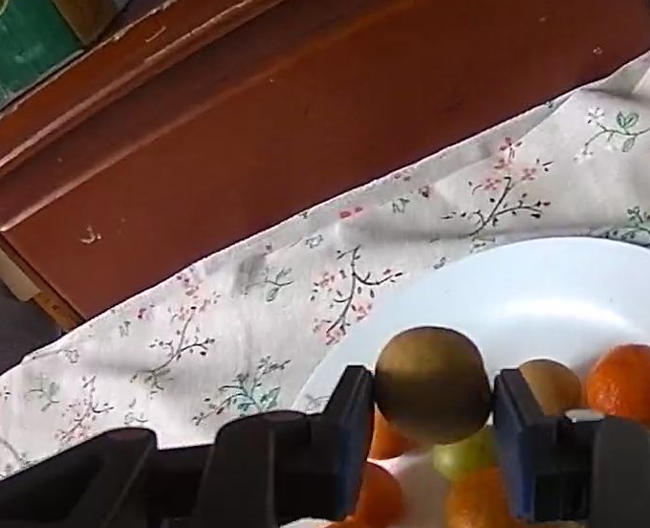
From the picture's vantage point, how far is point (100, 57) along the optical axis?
332 millimetres

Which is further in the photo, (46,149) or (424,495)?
(46,149)

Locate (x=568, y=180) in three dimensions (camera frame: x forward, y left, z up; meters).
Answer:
(0.338, -0.120, 0.041)

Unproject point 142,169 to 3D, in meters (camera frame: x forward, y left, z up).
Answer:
(0.395, 0.105, 0.052)

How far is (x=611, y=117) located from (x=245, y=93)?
0.19 metres

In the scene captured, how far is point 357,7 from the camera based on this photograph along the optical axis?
0.33 metres

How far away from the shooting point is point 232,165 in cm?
39.5

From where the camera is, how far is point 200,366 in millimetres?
399

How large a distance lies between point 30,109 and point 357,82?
0.18 meters

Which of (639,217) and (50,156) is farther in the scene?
(50,156)

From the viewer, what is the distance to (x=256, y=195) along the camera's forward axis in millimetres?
409

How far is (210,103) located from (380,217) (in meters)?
0.11

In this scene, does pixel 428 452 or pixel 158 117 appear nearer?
pixel 428 452

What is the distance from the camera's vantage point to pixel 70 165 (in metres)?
0.39

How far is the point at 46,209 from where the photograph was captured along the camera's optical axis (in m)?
0.41

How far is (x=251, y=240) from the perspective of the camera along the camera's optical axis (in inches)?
16.73

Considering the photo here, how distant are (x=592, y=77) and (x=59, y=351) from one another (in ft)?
1.29

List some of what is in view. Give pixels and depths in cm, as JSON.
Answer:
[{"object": "brown kiwi", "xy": [433, 385], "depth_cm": 13.6}]
